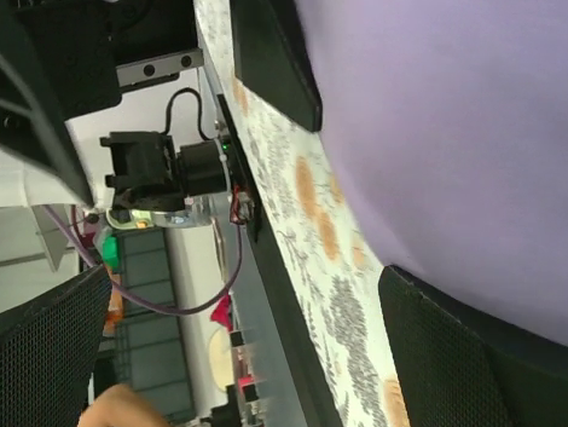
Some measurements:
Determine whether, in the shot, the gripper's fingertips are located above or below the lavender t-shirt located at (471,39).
below
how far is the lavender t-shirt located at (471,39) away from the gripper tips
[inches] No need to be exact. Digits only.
4
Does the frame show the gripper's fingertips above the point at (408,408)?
yes
